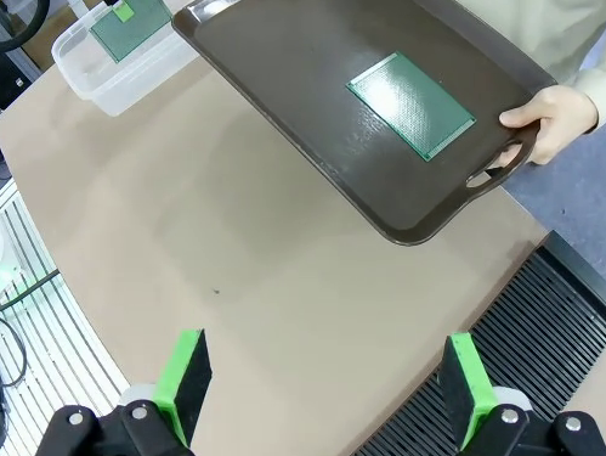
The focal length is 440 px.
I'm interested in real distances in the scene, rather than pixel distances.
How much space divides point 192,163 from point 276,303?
0.258 meters

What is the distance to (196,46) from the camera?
0.467 m

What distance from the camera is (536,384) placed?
49.9cm

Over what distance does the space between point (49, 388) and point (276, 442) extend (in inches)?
19.29

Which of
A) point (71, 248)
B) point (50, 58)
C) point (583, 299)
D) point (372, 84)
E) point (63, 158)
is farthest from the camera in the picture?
point (50, 58)

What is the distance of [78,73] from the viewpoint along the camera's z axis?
2.242 ft

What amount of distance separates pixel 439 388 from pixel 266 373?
22.7 centimetres

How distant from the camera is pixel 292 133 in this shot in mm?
421

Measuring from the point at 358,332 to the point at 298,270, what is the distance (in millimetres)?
119

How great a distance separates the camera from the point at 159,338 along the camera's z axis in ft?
1.922

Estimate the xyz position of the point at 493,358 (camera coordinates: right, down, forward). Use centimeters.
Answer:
(25.0, 17.3, 51.9)

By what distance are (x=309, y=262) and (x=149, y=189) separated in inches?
10.99

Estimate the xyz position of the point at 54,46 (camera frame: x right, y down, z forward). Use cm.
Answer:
(-45.8, -32.7, 65.6)

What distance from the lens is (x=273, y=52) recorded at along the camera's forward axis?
1.589 feet

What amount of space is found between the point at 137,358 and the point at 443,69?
22.07 inches

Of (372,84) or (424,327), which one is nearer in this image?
(372,84)

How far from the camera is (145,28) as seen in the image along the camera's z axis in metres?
0.614

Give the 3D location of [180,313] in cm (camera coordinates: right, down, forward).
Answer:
(-17.5, 12.1, 59.5)

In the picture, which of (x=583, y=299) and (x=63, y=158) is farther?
(x=63, y=158)

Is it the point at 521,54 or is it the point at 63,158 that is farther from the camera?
the point at 63,158

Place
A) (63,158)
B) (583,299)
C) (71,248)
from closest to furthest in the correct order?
(583,299)
(71,248)
(63,158)

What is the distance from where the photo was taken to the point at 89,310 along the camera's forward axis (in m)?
0.607

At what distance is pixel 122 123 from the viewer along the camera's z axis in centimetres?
70.5
